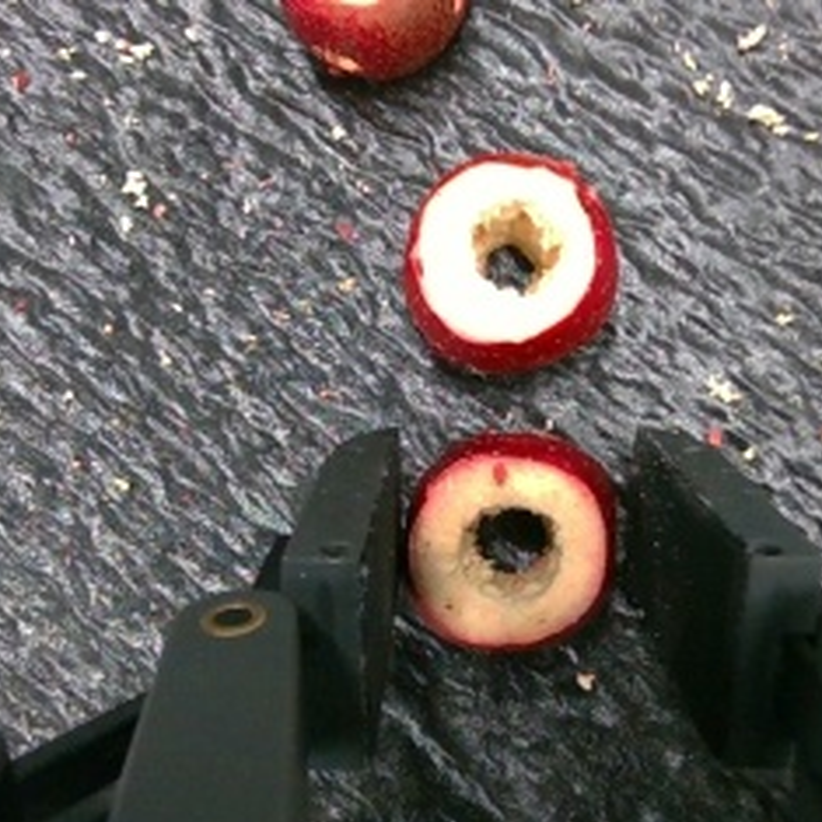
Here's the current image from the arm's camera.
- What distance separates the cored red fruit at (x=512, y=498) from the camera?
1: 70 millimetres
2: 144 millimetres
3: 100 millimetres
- 3
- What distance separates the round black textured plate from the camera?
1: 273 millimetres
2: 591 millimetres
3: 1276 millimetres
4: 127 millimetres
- 4
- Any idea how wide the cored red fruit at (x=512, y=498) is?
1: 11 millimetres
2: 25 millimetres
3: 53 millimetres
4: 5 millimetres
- 2
